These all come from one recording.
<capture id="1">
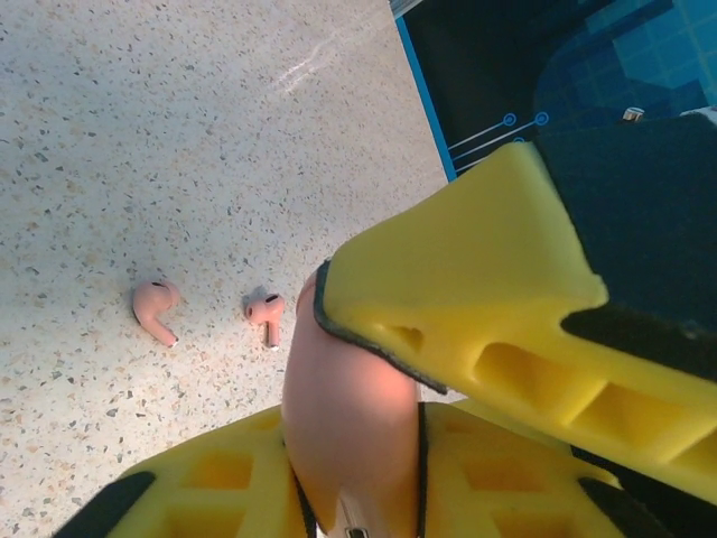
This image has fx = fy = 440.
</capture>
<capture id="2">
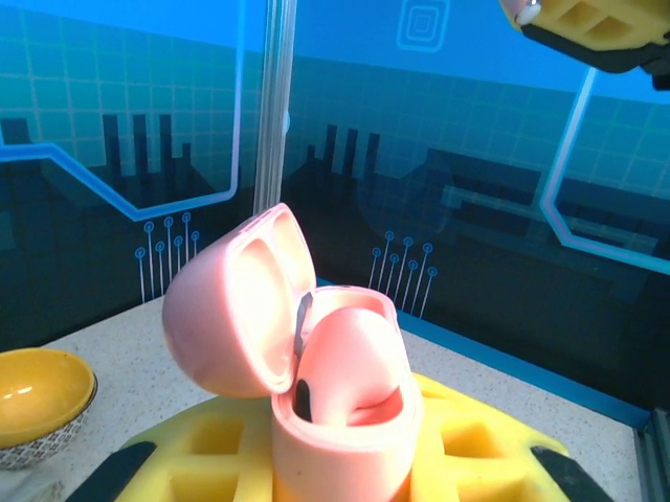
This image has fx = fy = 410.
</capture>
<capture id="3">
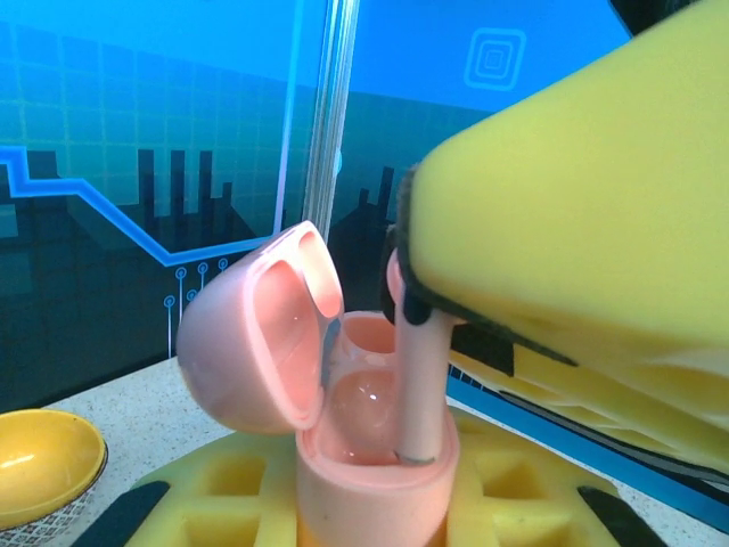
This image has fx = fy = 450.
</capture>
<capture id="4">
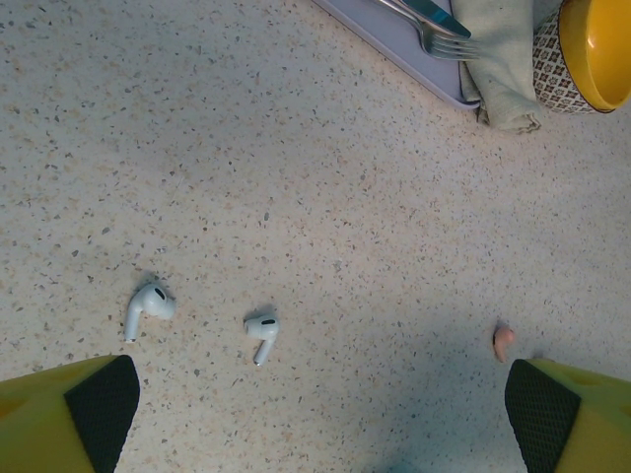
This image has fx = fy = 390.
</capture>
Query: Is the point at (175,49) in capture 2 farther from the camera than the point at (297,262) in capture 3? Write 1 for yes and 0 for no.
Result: 1
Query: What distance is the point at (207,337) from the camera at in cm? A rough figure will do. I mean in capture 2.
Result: 5 centimeters
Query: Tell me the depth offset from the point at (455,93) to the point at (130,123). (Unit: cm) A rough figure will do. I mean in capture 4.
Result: -13 centimeters
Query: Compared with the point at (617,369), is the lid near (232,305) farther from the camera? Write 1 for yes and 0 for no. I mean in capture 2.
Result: 0
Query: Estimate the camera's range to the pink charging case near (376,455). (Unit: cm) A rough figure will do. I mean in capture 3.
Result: 6 centimeters
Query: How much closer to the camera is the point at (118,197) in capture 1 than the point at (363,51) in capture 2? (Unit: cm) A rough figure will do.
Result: 46 centimeters
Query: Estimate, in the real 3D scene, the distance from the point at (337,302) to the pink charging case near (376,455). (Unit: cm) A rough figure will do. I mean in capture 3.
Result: 4 centimeters
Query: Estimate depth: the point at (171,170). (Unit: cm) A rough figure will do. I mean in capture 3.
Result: 57 centimeters
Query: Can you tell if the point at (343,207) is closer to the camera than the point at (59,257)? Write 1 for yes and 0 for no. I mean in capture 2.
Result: 0
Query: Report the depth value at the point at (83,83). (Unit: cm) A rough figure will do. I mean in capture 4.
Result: 21 centimeters
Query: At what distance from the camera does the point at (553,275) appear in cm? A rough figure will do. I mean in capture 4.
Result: 40 centimeters
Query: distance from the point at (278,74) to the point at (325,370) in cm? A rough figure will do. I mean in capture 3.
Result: 68 centimeters
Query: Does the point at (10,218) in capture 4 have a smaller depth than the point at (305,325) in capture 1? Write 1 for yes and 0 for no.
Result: 0
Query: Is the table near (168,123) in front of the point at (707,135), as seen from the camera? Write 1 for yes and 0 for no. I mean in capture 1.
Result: 0
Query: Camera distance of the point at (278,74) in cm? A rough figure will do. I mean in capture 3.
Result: 66 centimeters
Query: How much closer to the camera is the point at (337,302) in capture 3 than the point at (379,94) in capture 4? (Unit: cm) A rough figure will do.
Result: 21 centimeters
